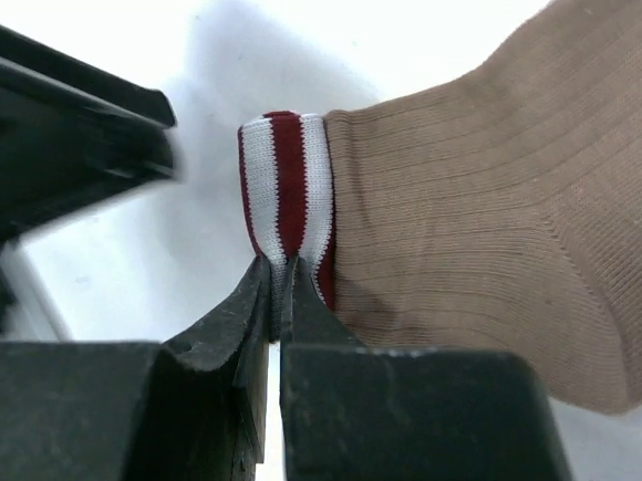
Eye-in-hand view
Determine the left-right offset of the tan-brown ribbed fabric sock from the fingertips.
=> Maybe 6.1 centimeters to the right.
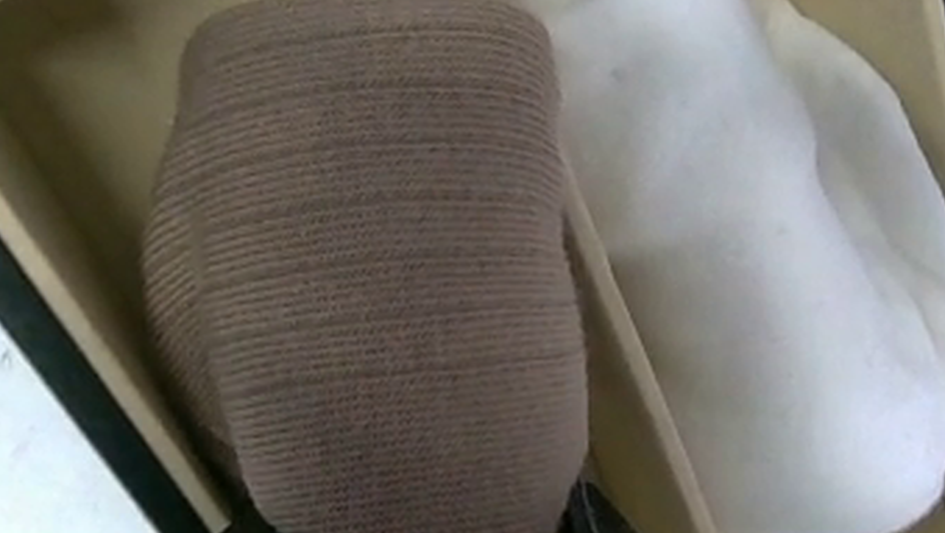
Determine the left-right offset of the tan-brown ribbed fabric sock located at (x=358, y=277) from the fingertips.
=> Maybe 0.7 centimeters to the left.
